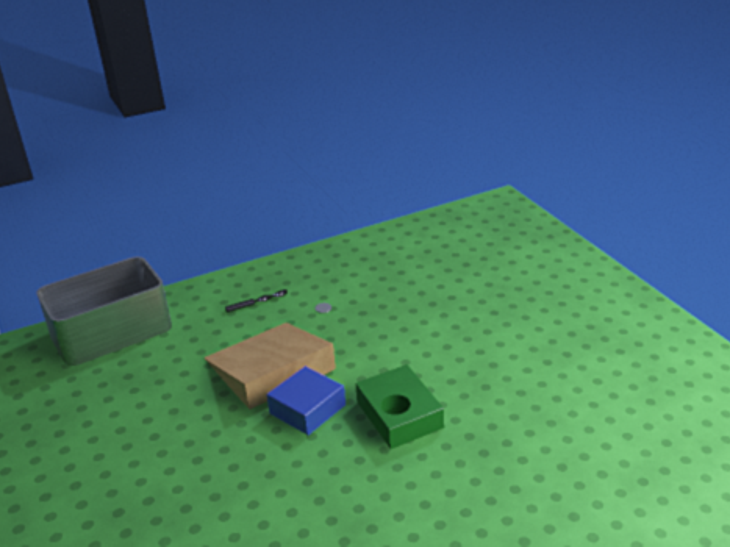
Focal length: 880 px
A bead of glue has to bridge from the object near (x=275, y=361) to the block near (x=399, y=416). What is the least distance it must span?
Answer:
6 cm
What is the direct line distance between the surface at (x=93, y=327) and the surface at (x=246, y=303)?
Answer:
18 cm
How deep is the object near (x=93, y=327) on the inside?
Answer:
6 cm
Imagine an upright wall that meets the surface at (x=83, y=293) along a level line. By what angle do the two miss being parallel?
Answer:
0°
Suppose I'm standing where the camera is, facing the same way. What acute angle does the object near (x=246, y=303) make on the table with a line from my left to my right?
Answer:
24°
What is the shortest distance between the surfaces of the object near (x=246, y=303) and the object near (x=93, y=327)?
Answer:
6 cm
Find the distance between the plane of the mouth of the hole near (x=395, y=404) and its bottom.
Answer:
2 cm
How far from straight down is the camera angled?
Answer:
57°
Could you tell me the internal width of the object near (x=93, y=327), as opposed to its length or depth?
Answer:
8 cm
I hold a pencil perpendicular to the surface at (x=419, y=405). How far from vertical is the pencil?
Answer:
1°
